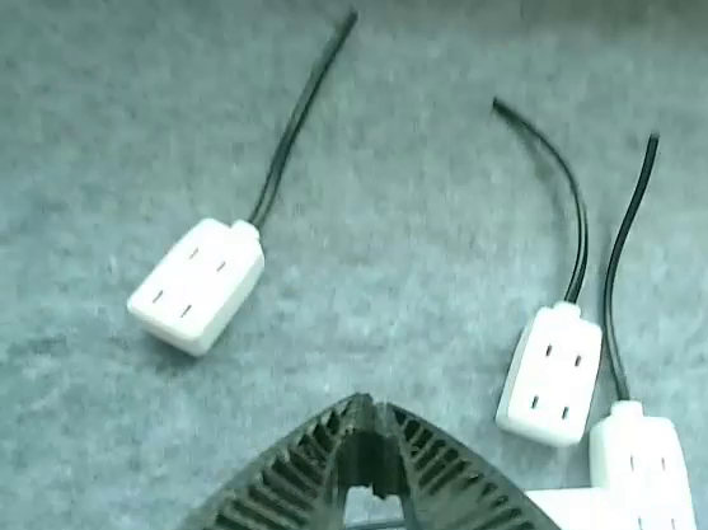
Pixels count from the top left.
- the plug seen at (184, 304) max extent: 5.7cm
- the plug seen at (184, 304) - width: 3.3cm
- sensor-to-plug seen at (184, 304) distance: 21.0cm
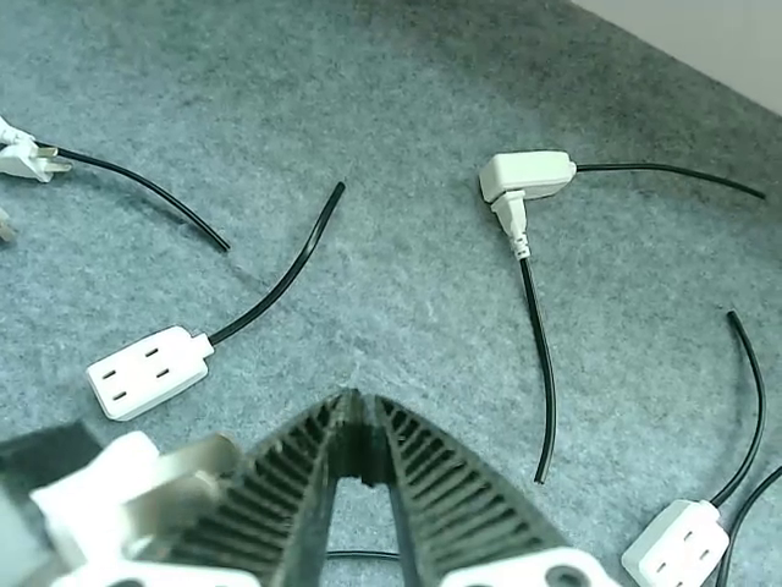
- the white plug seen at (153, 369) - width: 3.2cm
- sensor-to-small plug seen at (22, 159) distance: 29.6cm
